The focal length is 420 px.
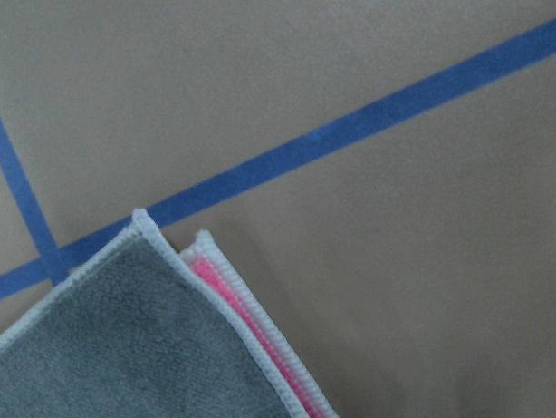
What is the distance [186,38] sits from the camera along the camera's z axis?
0.499 ft

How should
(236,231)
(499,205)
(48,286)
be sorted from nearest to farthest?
1. (499,205)
2. (236,231)
3. (48,286)

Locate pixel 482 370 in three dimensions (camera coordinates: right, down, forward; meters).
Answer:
(0.070, 0.055, 0.144)

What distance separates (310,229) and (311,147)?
2.9cm

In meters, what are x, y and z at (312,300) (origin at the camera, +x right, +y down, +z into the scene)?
(0.013, 0.034, 0.154)

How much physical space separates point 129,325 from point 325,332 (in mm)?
78

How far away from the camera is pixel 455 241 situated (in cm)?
14.1

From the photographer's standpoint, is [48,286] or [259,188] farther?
[48,286]

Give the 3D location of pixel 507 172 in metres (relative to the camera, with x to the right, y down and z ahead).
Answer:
(0.074, -0.012, 0.135)

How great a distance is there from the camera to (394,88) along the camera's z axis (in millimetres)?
139

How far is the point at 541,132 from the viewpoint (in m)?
0.131

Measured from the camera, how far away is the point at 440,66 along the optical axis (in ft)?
0.443

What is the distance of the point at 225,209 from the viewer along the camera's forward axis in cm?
15.7

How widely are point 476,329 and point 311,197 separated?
7.2 cm

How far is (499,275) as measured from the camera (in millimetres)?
139

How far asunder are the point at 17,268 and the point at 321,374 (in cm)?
13.7

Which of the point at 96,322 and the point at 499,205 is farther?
the point at 96,322

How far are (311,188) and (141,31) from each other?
8.7 centimetres

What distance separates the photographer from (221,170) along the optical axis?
0.155 meters

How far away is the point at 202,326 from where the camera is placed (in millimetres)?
160

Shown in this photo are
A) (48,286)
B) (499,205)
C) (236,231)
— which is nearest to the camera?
(499,205)

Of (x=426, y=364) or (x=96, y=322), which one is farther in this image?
(x=96, y=322)

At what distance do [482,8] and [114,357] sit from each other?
0.609ft
